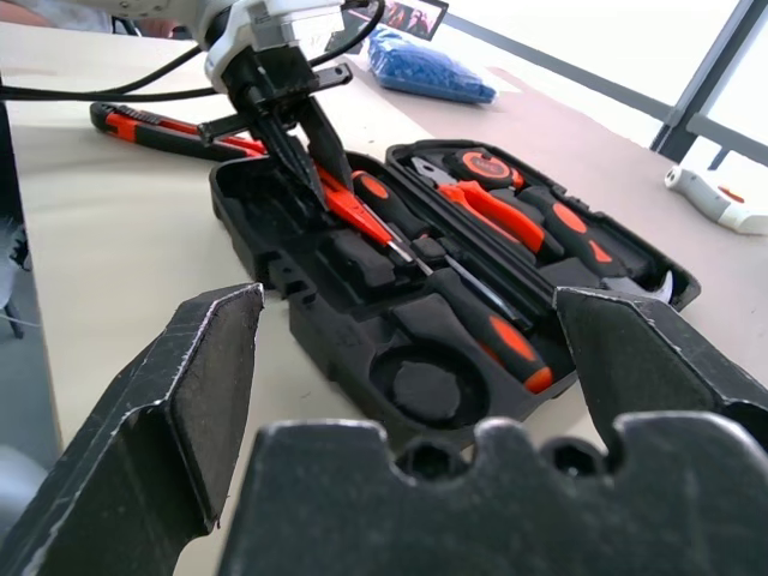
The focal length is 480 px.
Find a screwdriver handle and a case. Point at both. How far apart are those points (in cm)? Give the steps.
Screwdriver handle: pixel (489, 329), depth ≈ 25.4 cm
Case: pixel (382, 333), depth ≈ 25.0 cm
Difference in the image plane ≈ 5.7 cm
Depth difference = 25.4 - 25.0 = 0.4 cm
Total distance = √(difference in the image plane² + depth difference²) = √(5.7² + 0.4²) = 5.7 cm
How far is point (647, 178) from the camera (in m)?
0.61
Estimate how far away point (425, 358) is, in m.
0.24
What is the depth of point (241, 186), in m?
0.33
